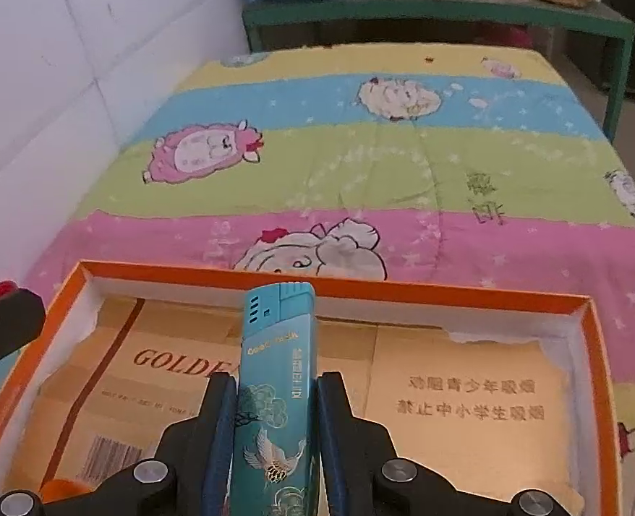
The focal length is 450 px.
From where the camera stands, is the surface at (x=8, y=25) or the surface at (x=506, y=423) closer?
surface at (x=506, y=423)

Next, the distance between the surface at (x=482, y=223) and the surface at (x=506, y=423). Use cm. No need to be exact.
15

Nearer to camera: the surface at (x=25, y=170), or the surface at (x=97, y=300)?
surface at (x=97, y=300)

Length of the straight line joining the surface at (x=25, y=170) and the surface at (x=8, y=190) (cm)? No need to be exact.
3

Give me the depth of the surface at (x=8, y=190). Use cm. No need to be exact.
29

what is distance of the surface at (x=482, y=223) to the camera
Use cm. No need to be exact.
29

